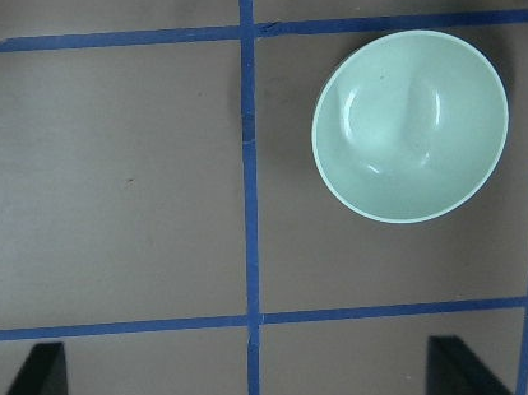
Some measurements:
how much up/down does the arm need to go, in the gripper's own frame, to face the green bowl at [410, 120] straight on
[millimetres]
up: 39 mm

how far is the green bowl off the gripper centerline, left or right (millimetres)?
right: 148 mm

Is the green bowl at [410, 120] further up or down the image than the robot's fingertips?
up

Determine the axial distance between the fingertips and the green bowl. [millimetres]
300 mm

